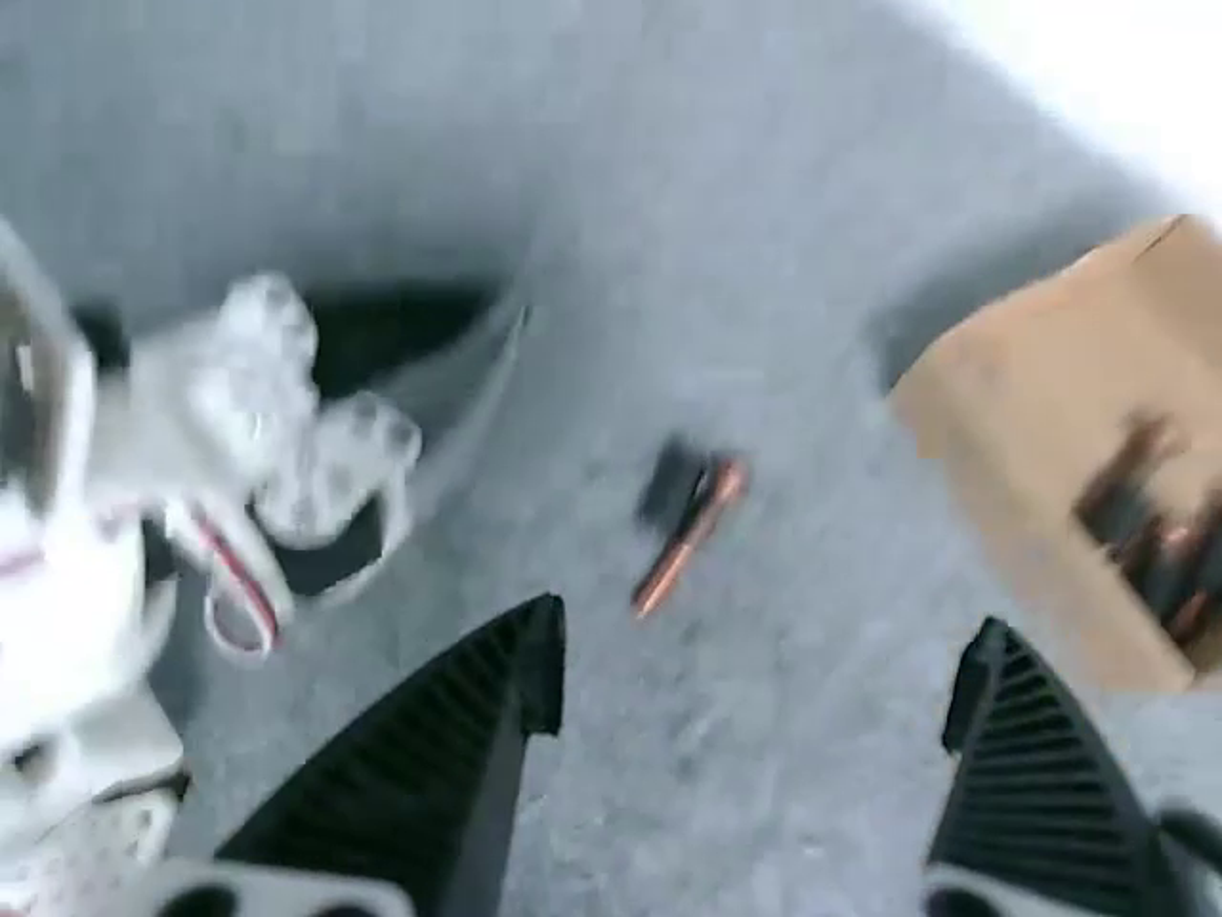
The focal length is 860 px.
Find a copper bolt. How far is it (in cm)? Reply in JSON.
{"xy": [673, 562], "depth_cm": 34.1}
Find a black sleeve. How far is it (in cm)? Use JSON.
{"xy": [669, 484], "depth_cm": 35.8}
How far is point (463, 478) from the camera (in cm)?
35.3
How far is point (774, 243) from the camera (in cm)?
40.6
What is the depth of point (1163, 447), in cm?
36.8
